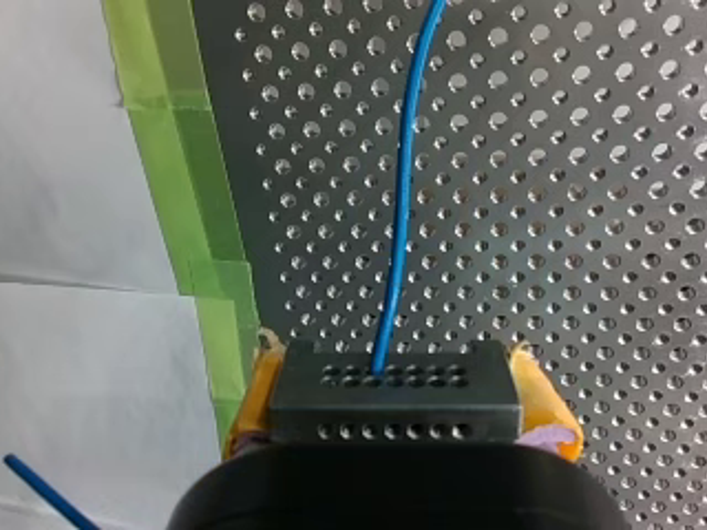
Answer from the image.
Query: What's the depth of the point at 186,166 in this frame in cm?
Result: Around 39.0 cm
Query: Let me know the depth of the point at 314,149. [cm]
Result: Around 36.8 cm
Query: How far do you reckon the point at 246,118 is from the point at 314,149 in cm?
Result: Around 4.1 cm
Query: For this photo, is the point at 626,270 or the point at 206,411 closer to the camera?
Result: The point at 626,270
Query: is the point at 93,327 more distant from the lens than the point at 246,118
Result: Yep
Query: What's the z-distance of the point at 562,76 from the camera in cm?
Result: Around 32.4 cm
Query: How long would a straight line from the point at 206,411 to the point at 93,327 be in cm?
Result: Around 9.6 cm
